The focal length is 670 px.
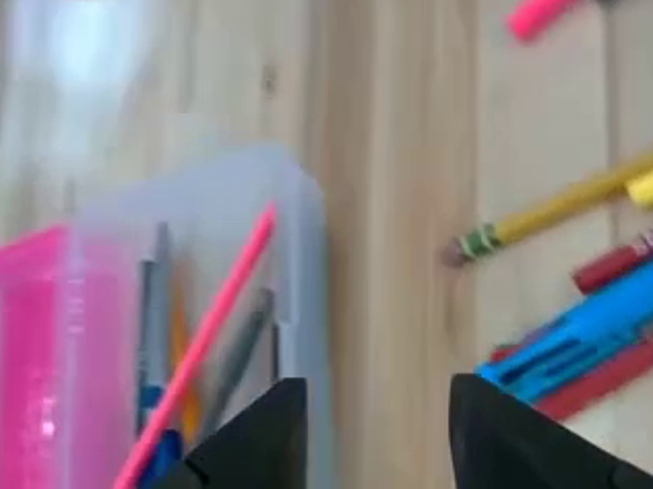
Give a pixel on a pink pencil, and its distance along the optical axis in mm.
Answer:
(209,329), 275 mm

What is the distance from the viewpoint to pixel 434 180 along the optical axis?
0.805ft

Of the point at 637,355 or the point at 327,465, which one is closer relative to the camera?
the point at 637,355

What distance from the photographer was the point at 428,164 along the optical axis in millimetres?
248

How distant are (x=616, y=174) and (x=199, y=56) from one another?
0.221 meters

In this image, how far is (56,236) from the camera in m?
0.344

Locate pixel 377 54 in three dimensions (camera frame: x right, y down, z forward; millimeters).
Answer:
(20, -76, 275)

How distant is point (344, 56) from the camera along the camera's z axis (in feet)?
0.938

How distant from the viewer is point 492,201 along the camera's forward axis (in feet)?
0.754

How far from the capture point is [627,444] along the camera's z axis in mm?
187

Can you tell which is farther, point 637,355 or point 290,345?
point 290,345

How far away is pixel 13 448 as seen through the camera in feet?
1.223

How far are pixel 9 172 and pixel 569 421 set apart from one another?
394 millimetres

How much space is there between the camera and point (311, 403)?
0.234 metres

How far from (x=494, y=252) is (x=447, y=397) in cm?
5.1

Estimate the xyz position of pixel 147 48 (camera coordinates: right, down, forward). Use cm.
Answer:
(-9.9, -10.8, 37.7)

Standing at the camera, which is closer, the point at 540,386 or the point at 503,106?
the point at 540,386

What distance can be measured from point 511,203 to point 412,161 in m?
0.044
